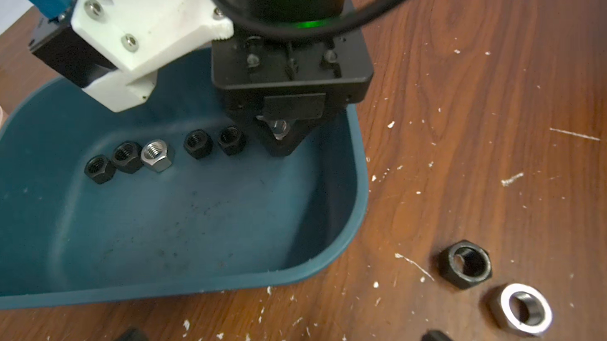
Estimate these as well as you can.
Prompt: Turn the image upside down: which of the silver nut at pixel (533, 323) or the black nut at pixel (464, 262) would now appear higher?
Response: the silver nut

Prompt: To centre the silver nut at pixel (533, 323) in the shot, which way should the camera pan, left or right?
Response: right

